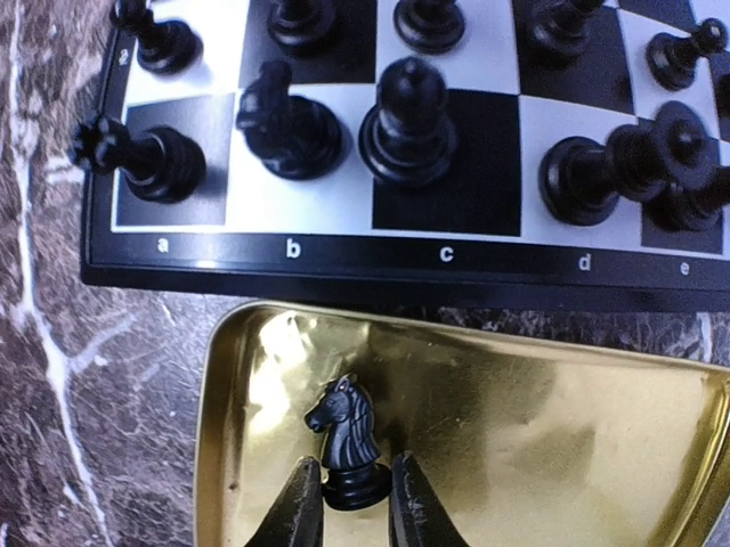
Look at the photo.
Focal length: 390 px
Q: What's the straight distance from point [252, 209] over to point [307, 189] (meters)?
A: 0.013 m
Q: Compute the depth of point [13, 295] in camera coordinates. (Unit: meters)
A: 0.107 m
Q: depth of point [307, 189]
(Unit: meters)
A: 0.080 m
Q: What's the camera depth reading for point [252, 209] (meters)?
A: 0.081 m
